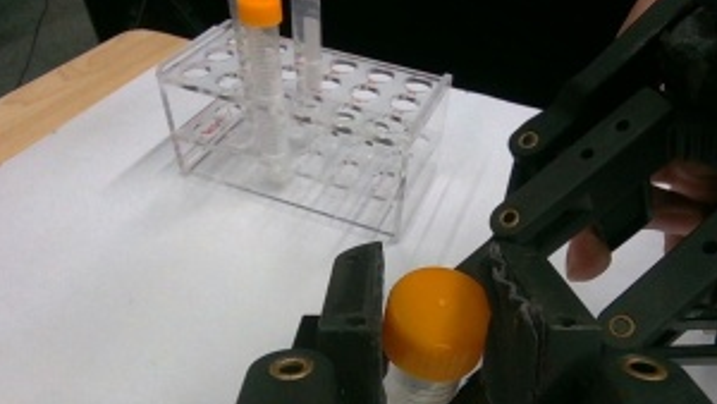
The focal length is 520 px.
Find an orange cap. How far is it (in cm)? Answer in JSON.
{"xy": [438, 304], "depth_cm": 8.9}
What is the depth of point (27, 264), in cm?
28.2
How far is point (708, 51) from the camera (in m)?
0.116
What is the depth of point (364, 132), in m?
0.276
